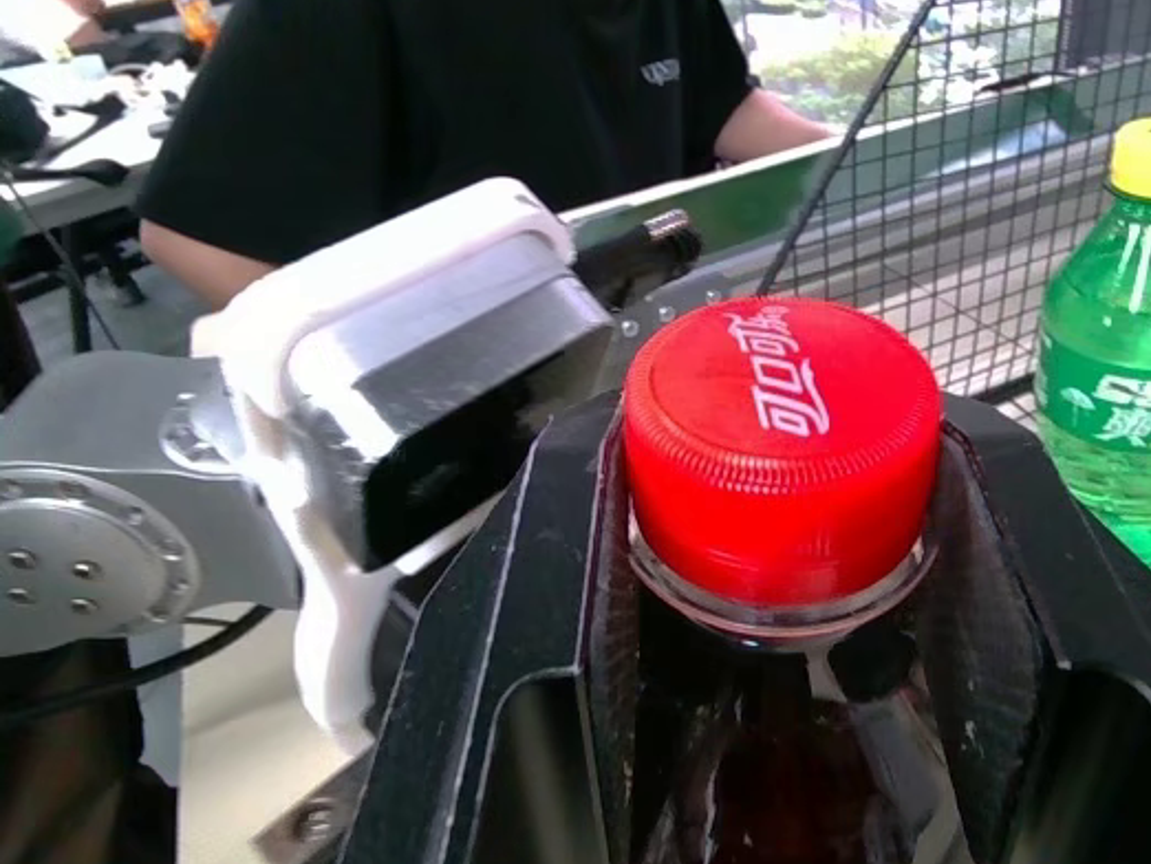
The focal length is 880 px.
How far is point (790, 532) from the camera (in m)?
0.07
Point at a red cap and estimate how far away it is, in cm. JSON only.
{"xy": [781, 433], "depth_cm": 7.4}
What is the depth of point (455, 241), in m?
0.11
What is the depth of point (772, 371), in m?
0.08
